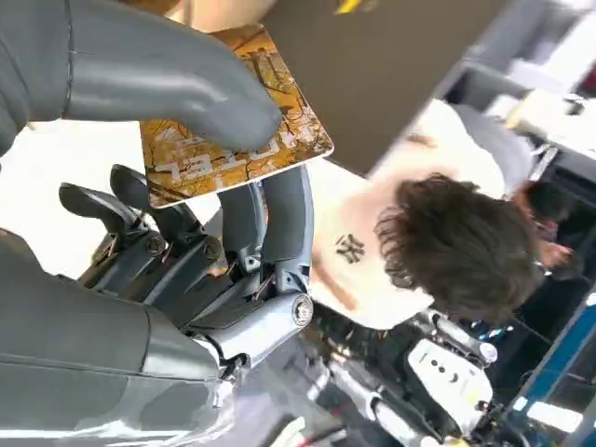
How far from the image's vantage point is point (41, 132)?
32.8 cm

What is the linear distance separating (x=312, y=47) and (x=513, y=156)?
194.7cm

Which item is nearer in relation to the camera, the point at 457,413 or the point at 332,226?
the point at 332,226

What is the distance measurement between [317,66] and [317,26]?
0.201 ft

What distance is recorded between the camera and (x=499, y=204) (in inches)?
25.94

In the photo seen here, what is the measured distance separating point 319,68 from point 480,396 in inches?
72.92

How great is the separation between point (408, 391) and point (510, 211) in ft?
4.86

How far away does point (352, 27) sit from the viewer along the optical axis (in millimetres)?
382

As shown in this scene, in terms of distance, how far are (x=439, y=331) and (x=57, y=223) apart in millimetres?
2018

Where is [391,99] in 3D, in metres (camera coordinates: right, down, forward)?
(0.072, -0.097, 0.318)

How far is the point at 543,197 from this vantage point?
7.129 feet

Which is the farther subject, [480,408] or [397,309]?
[480,408]

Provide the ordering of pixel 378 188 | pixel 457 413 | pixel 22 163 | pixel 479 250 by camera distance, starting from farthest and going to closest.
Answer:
pixel 457 413 → pixel 378 188 → pixel 479 250 → pixel 22 163

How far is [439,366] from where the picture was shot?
185.2 centimetres

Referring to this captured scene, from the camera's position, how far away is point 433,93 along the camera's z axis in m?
0.30

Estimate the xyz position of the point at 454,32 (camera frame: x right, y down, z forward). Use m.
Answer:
(0.123, -0.151, 0.323)

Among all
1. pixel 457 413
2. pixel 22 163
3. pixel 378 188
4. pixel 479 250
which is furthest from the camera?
pixel 457 413

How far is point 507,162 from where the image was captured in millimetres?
2024

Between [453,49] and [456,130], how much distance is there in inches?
26.00

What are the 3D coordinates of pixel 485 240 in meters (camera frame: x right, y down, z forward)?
(0.288, 0.027, 0.635)

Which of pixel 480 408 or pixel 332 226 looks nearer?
pixel 332 226

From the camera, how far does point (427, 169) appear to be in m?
0.87

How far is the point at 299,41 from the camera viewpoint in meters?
0.41
